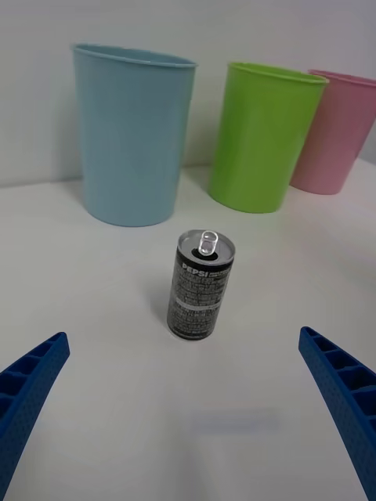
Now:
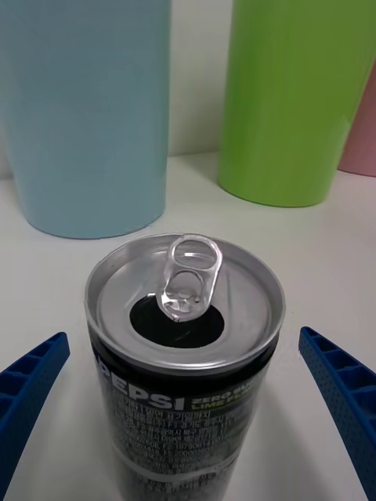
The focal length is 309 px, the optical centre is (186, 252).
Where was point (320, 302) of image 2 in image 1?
[264, 268]
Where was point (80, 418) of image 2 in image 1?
[150, 308]
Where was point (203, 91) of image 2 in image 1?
[201, 124]
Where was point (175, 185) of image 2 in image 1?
[180, 193]
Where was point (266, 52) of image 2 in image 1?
[244, 119]
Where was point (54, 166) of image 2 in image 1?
[118, 185]
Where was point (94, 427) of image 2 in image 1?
[157, 311]
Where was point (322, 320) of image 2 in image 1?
[263, 276]
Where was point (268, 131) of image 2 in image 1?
[243, 165]
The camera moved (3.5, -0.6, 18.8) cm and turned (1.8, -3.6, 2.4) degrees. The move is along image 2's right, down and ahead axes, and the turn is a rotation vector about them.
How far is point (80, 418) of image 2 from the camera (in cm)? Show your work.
In image 1: (150, 308)
Lens distortion: small
Corrected for the turn = (150, 308) rotated by (-1.8, 3.6, -2.4) degrees = (172, 319)
Shift in y = 319 - 418 = -99 px
Pixels from centre = 319 - 252 = 67 px
Depth = (focal length · move down - pixels from centre · move ahead) / shift = (309 · (-0.6) - 67 · 18.8) / (-99) = (-185.4 - 1259.6) / (-99) = -1445 / (-99) = 14.6 cm
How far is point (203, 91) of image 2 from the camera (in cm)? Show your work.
In image 1: (201, 124)
Lens distortion: small
Corrected for the turn = (201, 124) rotated by (-1.8, 3.6, -2.4) degrees = (215, 134)
Shift in y = 134 - 91 = 43 px
Pixels from centre = 134 - 252 = -118 px
Depth = (focal length · move down - pixels from centre · move ahead) / shift = (309 · (-0.6) - (-118) · 18.8) / 43 = (-185.4 - (-2218.4)) / 43 = 2033 / 43 = 47.3 cm
